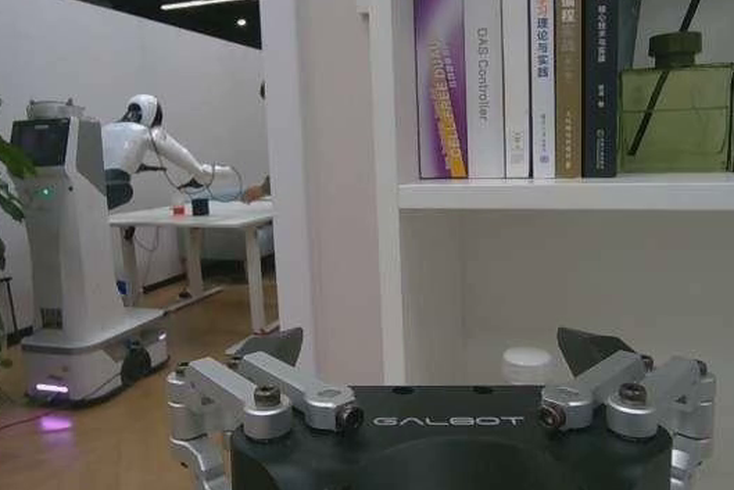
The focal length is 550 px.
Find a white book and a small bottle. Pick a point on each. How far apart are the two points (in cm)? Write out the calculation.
White book: at (482, 21), depth: about 44.4 cm
Small bottle: at (683, 135), depth: about 45.8 cm
Offset in the image plane: about 19.5 cm
Depth offset = 45.8 - 44.4 = 1.4 cm
Distance = sqrt(offset in the image plane^2 + depth offset^2) = sqrt(19.5^2 + 1.4^2) = 19.6 cm
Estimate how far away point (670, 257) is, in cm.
59.3
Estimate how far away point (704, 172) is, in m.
0.450
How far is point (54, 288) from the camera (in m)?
2.375
